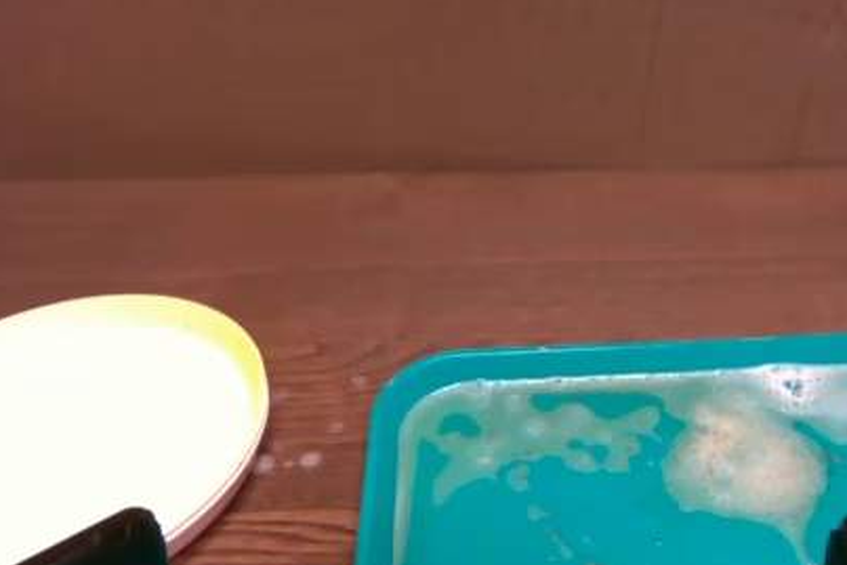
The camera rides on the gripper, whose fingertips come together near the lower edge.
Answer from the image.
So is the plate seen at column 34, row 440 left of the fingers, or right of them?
Left.
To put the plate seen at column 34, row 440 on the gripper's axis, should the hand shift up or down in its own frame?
Down.
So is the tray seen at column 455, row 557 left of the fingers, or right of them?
Left.
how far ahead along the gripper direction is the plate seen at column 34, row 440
Roughly 188 millimetres.
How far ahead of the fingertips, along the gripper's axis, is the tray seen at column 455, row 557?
Roughly 133 millimetres.
